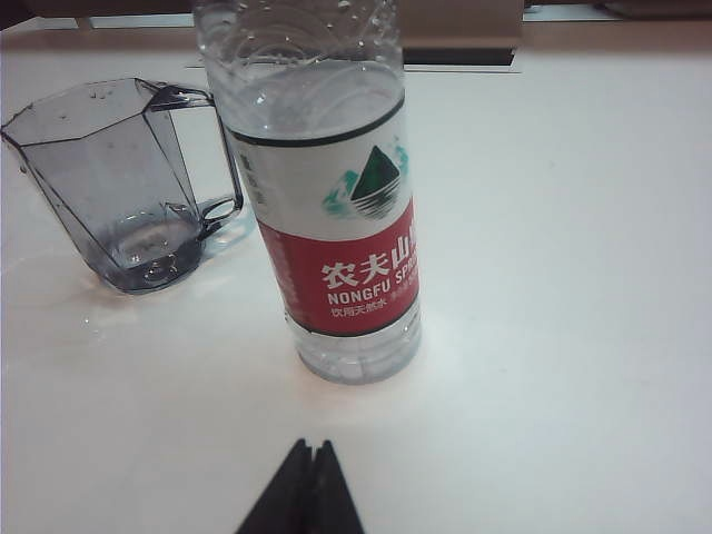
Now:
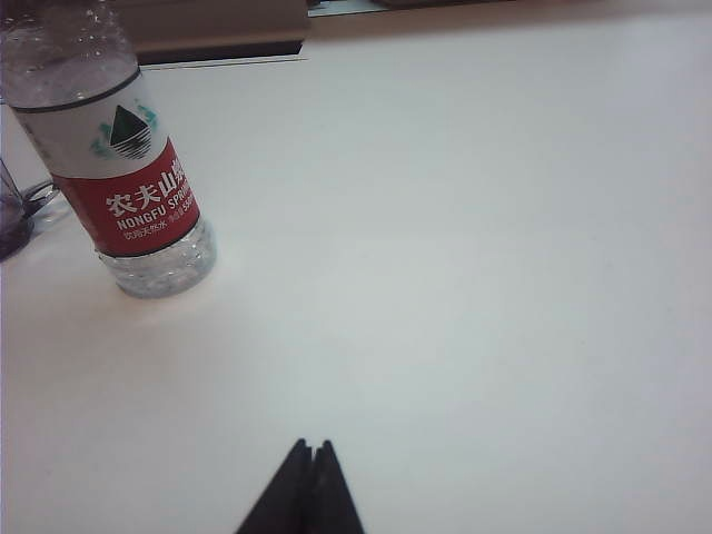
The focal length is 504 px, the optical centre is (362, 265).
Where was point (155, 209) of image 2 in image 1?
[378, 284]
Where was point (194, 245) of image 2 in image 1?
[406, 327]
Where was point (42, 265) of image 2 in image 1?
[211, 301]
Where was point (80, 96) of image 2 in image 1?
[331, 130]
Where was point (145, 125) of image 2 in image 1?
[397, 173]
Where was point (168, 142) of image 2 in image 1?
[411, 195]
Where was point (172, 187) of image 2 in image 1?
[405, 255]
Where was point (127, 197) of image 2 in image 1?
[350, 267]
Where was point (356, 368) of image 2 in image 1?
out of view
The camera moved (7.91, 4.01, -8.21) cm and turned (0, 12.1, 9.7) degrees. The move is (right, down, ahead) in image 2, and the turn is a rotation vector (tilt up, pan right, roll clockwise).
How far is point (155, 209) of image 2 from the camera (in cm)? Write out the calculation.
Same point in image 1: (378, 284)
Lens distortion: small
Without the rotation = (378, 284) rotated by (0, -12.1, -9.7) degrees = (274, 290)
Parallax in x = 274 − 155 = 119 px
Pixels from centre = 274 − 362 = -88 px
Depth = (focal length × move right − pixels from centre × move ahead) ÷ parallax = (504 × 7.91 − (-88) × (-8.21)) ÷ 119 = (3986.64 − 722.48) ÷ 119 = 3264.16 ÷ 119 = 27.4 cm
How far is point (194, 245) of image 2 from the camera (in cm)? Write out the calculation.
Same point in image 1: (406, 327)
Lens distortion: small
Without the rotation = (406, 327) rotated by (0, -12.1, -9.7) degrees = (310, 328)
Parallax in x = 310 − 194 = 116 px
Pixels from centre = 310 − 362 = -52 px
Depth = (focal length × move right − pixels from centre × move ahead) ÷ parallax = (504 × 7.91 − (-52) × (-8.21)) ÷ 116 = (3986.64 − 426.92) ÷ 116 = 3559.72 ÷ 116 = 30.7 cm
